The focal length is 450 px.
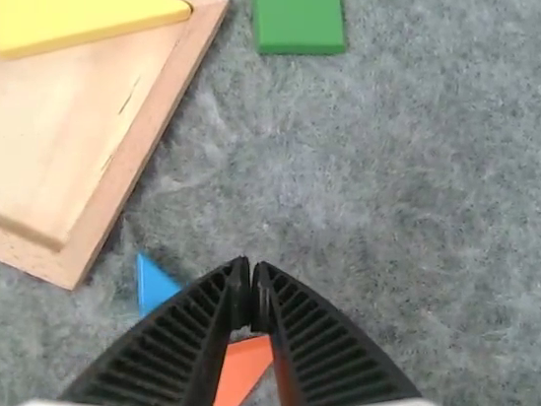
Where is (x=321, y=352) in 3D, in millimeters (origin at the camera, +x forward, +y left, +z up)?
(92, -10, -30)

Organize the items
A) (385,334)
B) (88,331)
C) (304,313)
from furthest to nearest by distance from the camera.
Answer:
(385,334)
(88,331)
(304,313)

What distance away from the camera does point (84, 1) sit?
0.529ft

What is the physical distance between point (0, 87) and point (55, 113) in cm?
2.1

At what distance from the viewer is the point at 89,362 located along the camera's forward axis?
15.7cm

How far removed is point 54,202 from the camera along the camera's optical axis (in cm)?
15.7

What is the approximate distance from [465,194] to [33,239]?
6.72 inches

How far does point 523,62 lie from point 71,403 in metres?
0.223

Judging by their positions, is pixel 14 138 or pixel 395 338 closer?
pixel 14 138

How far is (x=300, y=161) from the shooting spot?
0.590 ft

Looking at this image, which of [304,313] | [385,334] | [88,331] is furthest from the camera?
[385,334]

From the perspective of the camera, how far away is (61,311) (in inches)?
6.14

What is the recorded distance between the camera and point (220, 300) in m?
0.112

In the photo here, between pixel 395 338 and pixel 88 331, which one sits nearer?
pixel 88 331

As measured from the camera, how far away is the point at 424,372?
0.592 feet

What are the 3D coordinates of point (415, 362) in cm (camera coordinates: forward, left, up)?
(18.1, -5.8, -6.4)

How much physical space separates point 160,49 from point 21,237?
0.275 ft

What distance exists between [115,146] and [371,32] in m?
0.118

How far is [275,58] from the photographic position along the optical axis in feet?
0.598

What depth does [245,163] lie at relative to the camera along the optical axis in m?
0.175

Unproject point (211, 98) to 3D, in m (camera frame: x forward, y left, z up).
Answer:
(0.175, 0.023, 0.041)

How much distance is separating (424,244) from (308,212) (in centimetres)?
5.1
